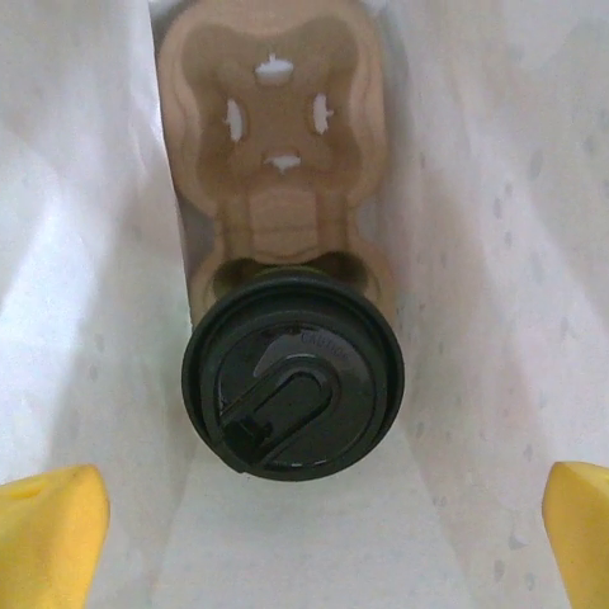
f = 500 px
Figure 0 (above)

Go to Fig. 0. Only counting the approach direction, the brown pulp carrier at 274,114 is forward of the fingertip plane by 8.8 inches.
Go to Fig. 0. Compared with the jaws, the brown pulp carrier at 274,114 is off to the left.
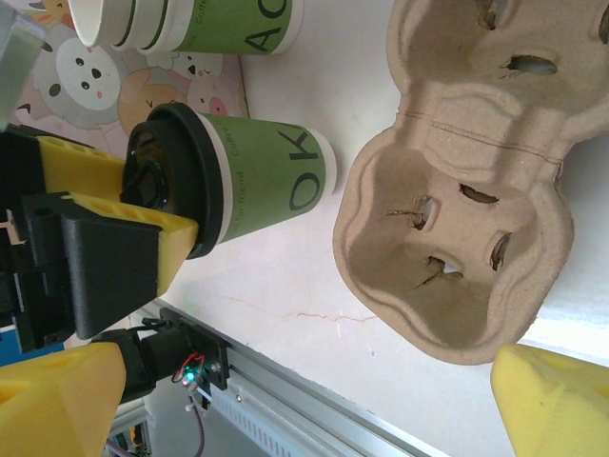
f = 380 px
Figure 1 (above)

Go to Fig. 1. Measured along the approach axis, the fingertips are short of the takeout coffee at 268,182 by 5.3 inches.
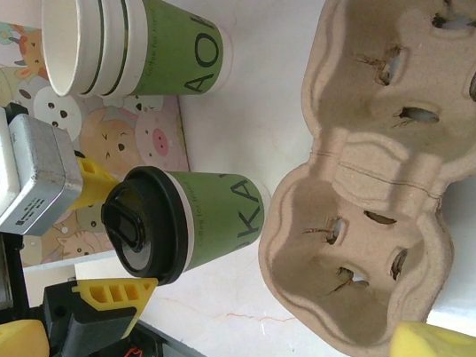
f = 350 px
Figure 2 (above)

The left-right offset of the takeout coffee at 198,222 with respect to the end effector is 0.5 inches to the left.
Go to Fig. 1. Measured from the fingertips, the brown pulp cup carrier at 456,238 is 5.7 inches away.
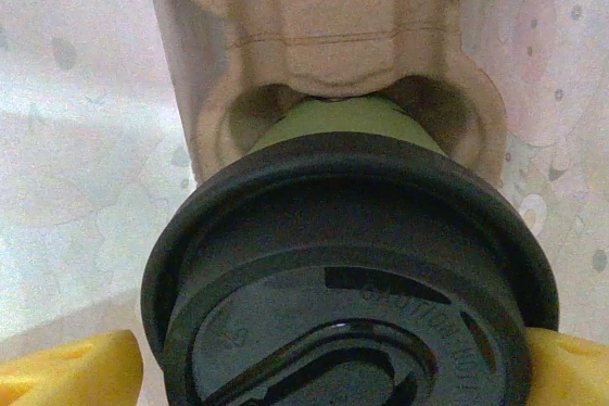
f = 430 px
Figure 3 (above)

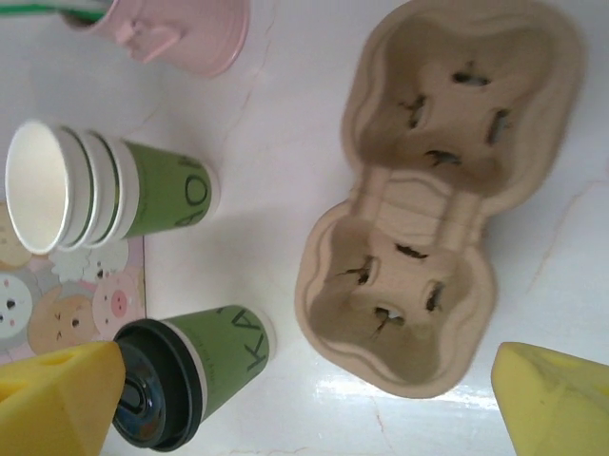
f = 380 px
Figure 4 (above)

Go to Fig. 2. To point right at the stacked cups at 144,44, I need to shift 2.1 inches to the left and 2.7 inches up.
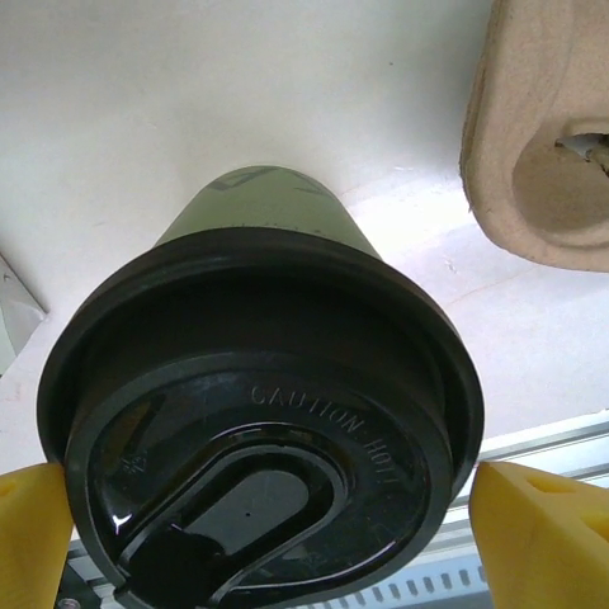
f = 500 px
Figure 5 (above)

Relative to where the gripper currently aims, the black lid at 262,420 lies 0.1 inches to the left and 0.8 inches up.
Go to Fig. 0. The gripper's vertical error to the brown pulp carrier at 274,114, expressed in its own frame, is 1.9 inches up.
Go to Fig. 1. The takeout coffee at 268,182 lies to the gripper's left.
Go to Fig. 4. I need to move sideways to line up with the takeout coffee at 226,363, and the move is 2.2 inches to the left.
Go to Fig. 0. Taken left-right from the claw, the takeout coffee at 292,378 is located 0.4 inches to the left.
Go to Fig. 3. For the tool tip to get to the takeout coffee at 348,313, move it 0.2 inches to the right, 0.9 inches up and 0.5 inches back.
